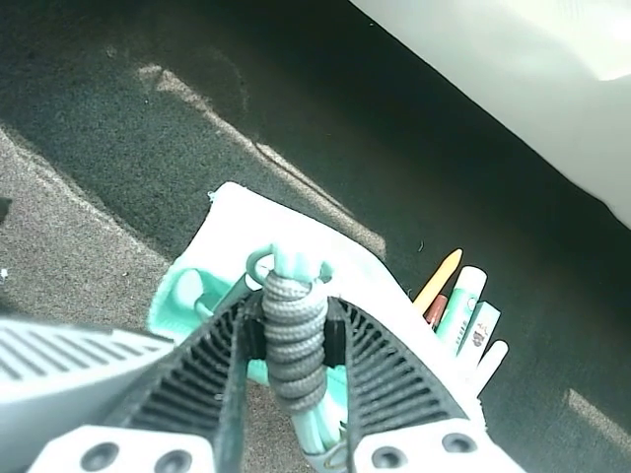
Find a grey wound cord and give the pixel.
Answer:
[294, 346]

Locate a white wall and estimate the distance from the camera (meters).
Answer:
(532,79), 0.367 meters

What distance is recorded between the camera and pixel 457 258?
1.230 ft

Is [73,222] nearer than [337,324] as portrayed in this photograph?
No

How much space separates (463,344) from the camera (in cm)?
35.7

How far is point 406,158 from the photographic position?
39.6 cm

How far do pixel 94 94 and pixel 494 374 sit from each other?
37.9 centimetres

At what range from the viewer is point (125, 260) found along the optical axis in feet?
1.01

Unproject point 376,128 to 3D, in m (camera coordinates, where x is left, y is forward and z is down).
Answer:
(-0.043, 0.399, -0.097)

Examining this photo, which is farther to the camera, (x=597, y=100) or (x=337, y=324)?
(x=597, y=100)

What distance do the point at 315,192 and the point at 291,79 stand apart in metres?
0.11

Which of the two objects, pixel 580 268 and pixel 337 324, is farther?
pixel 580 268

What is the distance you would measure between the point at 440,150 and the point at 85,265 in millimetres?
305

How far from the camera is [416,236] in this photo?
1.223 ft

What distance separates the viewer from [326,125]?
0.39 m

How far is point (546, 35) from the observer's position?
1.099ft

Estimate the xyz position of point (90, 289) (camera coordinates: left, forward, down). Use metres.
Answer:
(0.158, 0.297, 0.035)

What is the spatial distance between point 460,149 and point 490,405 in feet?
0.73

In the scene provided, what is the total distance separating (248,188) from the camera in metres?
0.35
